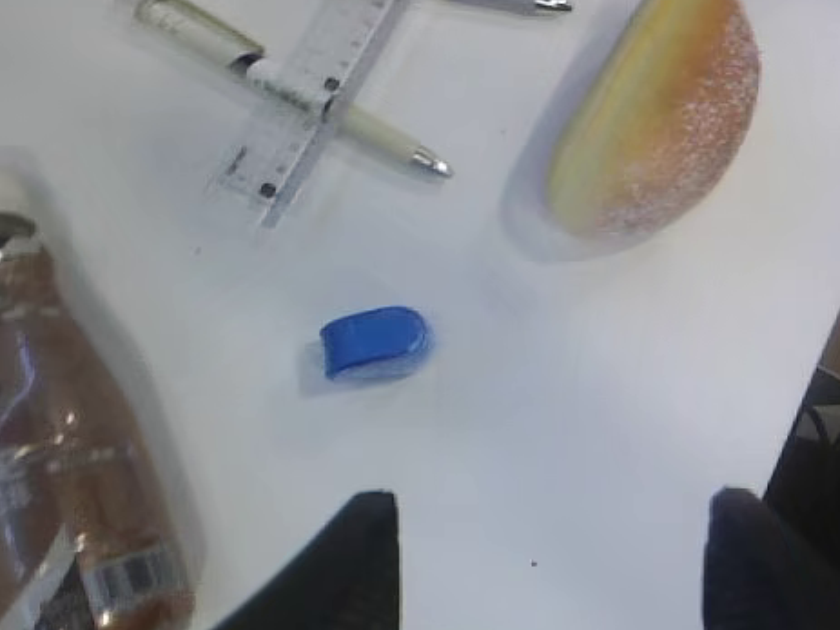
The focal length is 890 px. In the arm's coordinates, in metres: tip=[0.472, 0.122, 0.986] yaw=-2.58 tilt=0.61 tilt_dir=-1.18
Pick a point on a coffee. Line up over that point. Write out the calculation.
Coffee: at (57, 474)
Where the gripper would land: (473, 537)
Error right in the image ≈ -0.125 m
Error up in the image ≈ 0.017 m
Image right, in the arm's axes = (cos(yaw), sin(yaw)) = (cos(-2.58), sin(-2.58)) = (-0.846, -0.533)
Image up, in the arm's axes = (-sin(yaw), cos(yaw)) = (0.533, -0.846)
Move = error right * image right + error up * image up = -0.125 * (-0.846, -0.533) + 0.017 * (0.533, -0.846) = (0.115, 0.052) m
Target = tip + move = (0.472, 0.122) + (0.115, 0.052) = (0.587, 0.174) m
Distance to move = sqrt(0.115^2 + 0.052^2) = 0.126 m
Lined up already (within 0.02 m)? 0.126 >= 0.02, so no
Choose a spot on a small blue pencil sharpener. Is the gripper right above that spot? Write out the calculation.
Small blue pencil sharpener: at (374, 344)
Where the gripper would land: (473, 537)
Error right in the image ≈ -0.038 m
Error up in the image ≈ 0.064 m
Image right, in the arm's axes = (cos(yaw), sin(yaw)) = (cos(-2.58), sin(-2.58)) = (-0.846, -0.533)
Image up, in the arm's axes = (-sin(yaw), cos(yaw)) = (0.533, -0.846)
Move = error right * image right + error up * image up = -0.038 * (-0.846, -0.533) + 0.064 * (0.533, -0.846) = (0.066, -0.034) m
Target = tip + move = (0.472, 0.122) + (0.066, -0.034) = (0.538, 0.088) m
Distance to move = sqrt(0.066^2 + (-0.034)^2) = 0.074 m
Lined up (within 0.02 m)? 0.074 >= 0.02, so no
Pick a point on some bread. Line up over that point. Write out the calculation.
Bread: at (655, 106)
Where the gripper would land: (473, 537)
Error right in the image ≈ 0.058 m
Error up in the image ≈ 0.152 m
Image right, in the arm's axes = (cos(yaw), sin(yaw)) = (cos(-2.58), sin(-2.58)) = (-0.846, -0.533)
Image up, in the arm's axes = (-sin(yaw), cos(yaw)) = (0.533, -0.846)
Move = error right * image right + error up * image up = 0.058 * (-0.846, -0.533) + 0.152 * (0.533, -0.846) = (0.032, -0.160) m
Target = tip + move = (0.472, 0.122) + (0.032, -0.160) = (0.504, -0.038) m
Distance to move = sqrt(0.032^2 + (-0.160)^2) = 0.163 m
Lined up already (within 0.02 m)? 0.163 >= 0.02, so no
